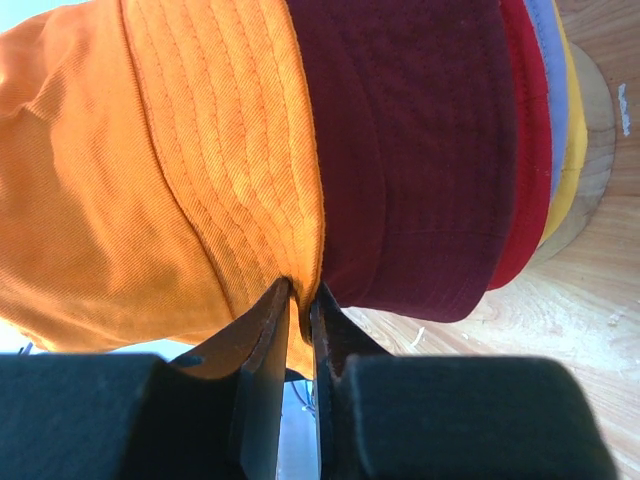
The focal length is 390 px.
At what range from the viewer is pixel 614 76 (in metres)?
0.195

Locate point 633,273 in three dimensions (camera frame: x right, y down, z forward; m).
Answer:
(0.156, 0.018, 0.190)

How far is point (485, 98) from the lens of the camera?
0.147 metres

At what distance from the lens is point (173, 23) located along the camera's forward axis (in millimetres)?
123

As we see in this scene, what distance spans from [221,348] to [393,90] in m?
0.113

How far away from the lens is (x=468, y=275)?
6.76 inches

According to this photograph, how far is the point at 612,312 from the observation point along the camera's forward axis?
0.656 ft

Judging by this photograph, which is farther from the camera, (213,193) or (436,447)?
(213,193)

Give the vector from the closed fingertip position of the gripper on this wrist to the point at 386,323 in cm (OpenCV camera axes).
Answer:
(8.4, 7.7, 28.8)

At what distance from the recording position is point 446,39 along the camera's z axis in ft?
0.464

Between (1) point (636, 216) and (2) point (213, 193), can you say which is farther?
(1) point (636, 216)

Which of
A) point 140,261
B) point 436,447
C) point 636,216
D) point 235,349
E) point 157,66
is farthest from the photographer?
point 636,216

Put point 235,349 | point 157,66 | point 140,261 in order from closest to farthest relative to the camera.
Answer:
point 235,349 < point 157,66 < point 140,261

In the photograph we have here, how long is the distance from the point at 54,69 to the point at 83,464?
0.522 ft

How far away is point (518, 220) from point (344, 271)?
3.01 inches

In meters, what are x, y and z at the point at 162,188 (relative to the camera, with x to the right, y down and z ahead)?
(-0.056, -0.018, 0.141)

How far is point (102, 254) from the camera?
0.150m

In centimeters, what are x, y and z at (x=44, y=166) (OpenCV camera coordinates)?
(-10.5, -2.7, 14.8)

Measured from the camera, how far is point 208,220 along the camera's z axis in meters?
0.142

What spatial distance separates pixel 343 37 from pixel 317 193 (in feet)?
0.208

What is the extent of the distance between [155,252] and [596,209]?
22.0 centimetres

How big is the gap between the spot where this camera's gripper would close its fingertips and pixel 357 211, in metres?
0.038

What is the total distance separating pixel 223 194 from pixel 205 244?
2.1 centimetres

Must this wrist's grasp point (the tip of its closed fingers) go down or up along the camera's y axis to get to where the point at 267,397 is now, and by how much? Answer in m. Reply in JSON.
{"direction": "down", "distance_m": 0.018}

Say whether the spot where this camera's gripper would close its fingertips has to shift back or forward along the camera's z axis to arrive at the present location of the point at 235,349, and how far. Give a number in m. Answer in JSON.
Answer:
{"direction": "back", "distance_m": 0.068}

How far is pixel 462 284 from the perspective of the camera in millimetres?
174
